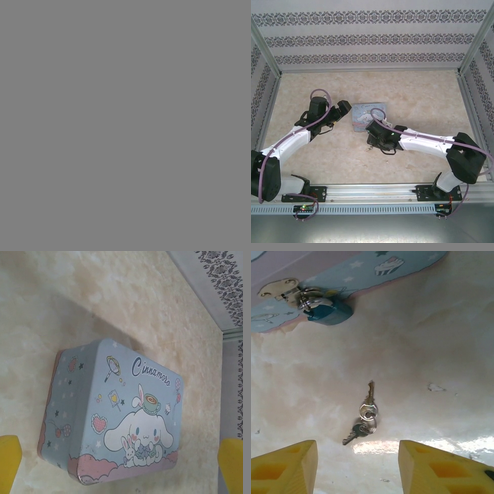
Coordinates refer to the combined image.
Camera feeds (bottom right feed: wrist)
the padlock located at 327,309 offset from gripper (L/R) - 19 mm to the left
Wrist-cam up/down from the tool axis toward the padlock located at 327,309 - up
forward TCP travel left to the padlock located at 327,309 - 66 mm
